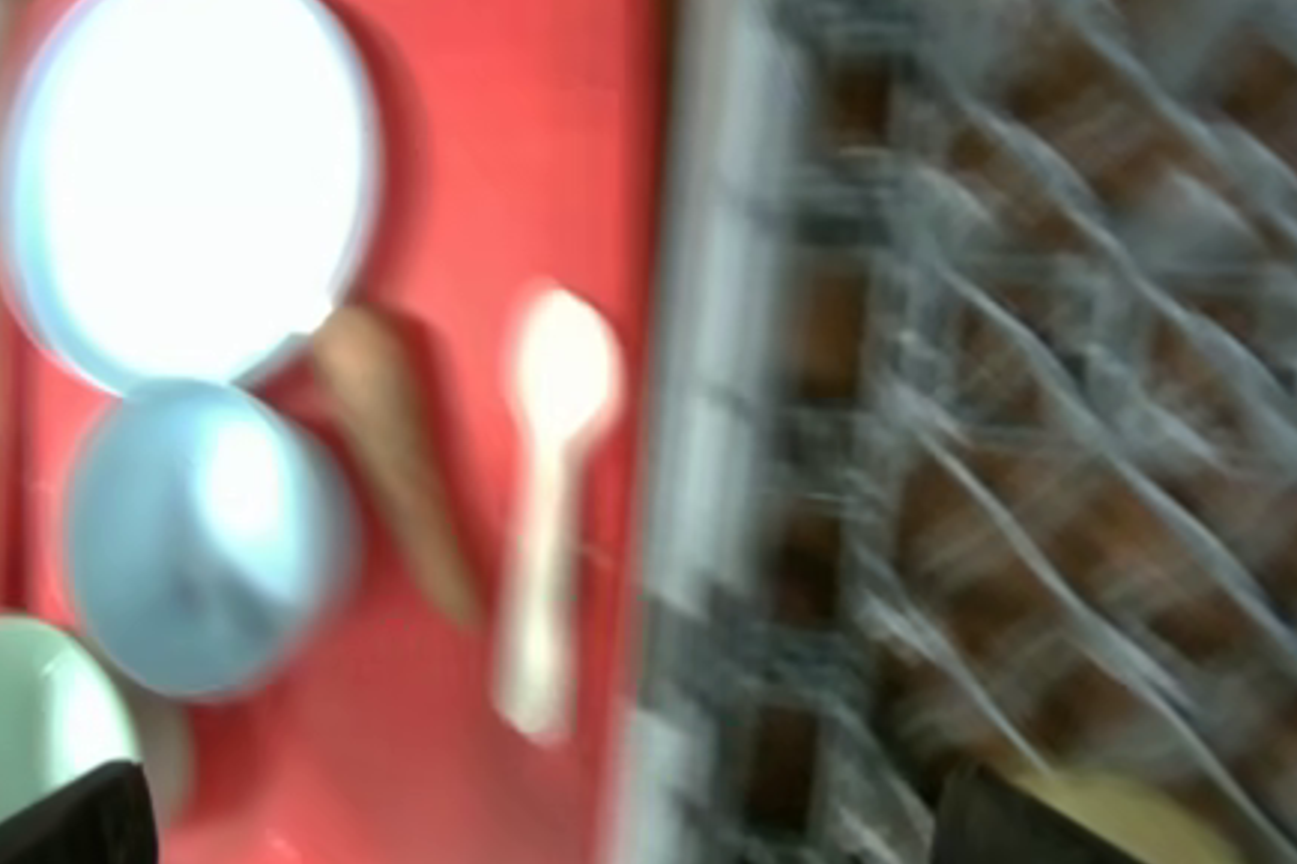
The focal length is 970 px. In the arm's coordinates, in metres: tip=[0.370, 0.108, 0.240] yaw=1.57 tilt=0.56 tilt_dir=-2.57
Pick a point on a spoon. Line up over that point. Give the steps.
Spoon: pixel (569, 381)
Where the gripper would land: (778, 584)
Gap right in the picture ≈ -0.072 m
Gap up in the picture ≈ 0.070 m
Picture right, in the arm's axes = (cos(yaw), sin(yaw)) = (cos(1.57), sin(1.57)) = (0.001, 1.000)
Picture up, in the arm's axes = (-sin(yaw), cos(yaw)) = (-1.000, 0.001)
Move = gap right × picture right + gap up × picture up = -0.072 × (0.001, 1.000) + 0.070 × (-1.000, 0.001) = (-0.070, -0.072) m
Target = tip + move = (0.370, 0.108) + (-0.070, -0.072) = (0.300, 0.036) m
Length of the move = √((-0.070)² + (-0.072)²) = 0.100 m
Lined up to begin with (within 0.02 m)? 0.100 ≥ 0.02, so no
